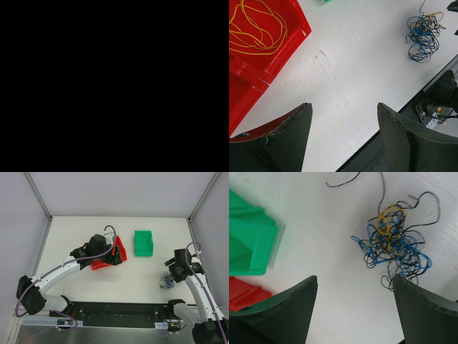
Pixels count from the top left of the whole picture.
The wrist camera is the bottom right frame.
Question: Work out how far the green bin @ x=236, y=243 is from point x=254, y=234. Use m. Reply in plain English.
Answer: approx 0.050 m

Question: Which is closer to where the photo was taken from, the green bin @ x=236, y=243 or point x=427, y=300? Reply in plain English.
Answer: It looks like point x=427, y=300 is nearer.

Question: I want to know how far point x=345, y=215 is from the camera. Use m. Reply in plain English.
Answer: Around 0.250 m.

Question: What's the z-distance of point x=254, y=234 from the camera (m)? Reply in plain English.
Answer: Roughly 0.339 m from the viewpoint.

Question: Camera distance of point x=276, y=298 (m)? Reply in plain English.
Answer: The depth is 0.092 m.

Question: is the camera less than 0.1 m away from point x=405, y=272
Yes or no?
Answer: No

